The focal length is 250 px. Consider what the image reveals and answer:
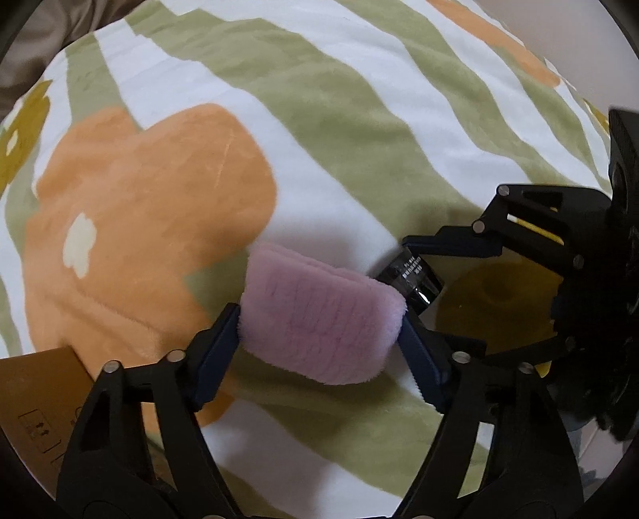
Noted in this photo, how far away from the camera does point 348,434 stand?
112 millimetres

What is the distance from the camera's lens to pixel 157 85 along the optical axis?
0.139 metres

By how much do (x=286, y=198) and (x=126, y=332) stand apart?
12.1 centimetres

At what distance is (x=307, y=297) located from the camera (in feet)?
0.310

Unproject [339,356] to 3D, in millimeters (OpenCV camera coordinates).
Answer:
(9, 47, 96)

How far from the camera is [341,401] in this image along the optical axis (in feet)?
0.381

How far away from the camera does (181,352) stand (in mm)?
73

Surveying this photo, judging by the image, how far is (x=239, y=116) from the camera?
12.9 cm

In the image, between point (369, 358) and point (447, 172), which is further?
point (447, 172)

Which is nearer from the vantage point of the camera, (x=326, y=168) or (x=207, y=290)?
(x=207, y=290)

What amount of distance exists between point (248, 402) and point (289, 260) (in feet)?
0.277

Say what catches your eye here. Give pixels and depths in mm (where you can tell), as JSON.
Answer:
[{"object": "flowered green-and-white blanket", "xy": [340, 119], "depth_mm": 139}, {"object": "small black cylinder", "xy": [415, 275], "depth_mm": 124}, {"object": "folded pink fluffy cloth", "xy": [319, 315], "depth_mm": 95}, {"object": "brown cardboard box", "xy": [36, 403]}]

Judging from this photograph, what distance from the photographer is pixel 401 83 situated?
0.492ft

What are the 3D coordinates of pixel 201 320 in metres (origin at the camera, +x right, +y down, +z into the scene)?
(-0.061, 0.040, 0.114)

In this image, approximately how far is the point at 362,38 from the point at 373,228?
154mm

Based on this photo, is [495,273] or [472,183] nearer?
[495,273]

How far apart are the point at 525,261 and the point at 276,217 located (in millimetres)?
179

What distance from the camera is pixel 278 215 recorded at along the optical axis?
5.23 inches
